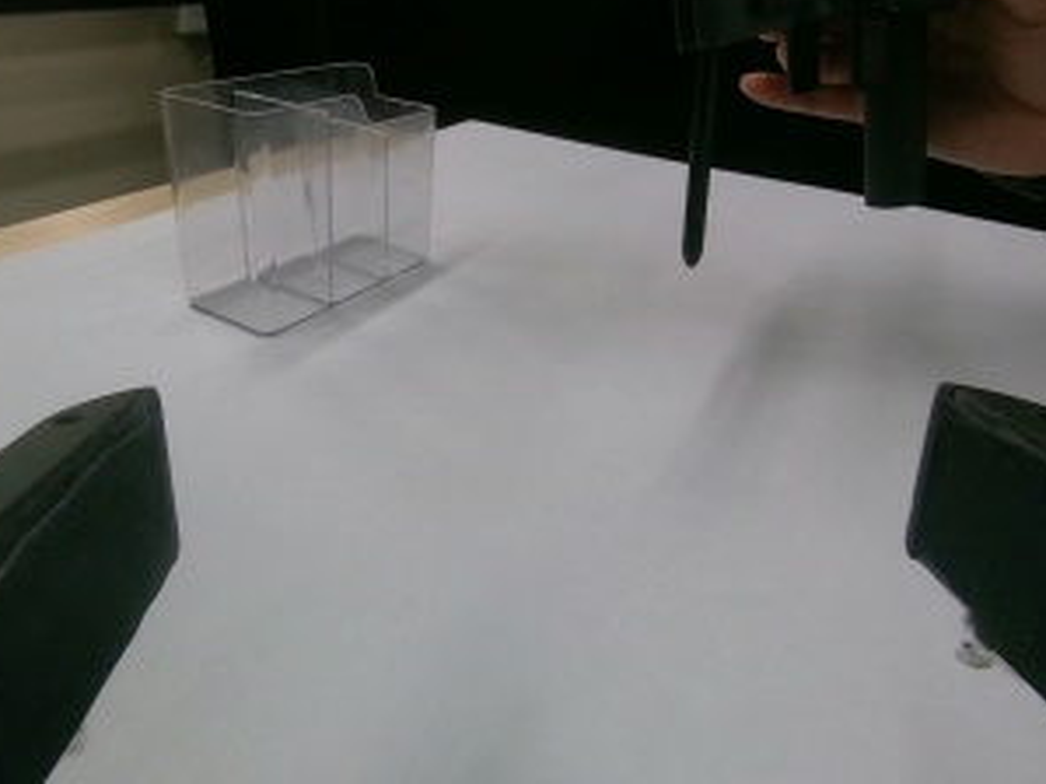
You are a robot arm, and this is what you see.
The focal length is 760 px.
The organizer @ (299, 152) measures 5.2 inches across.
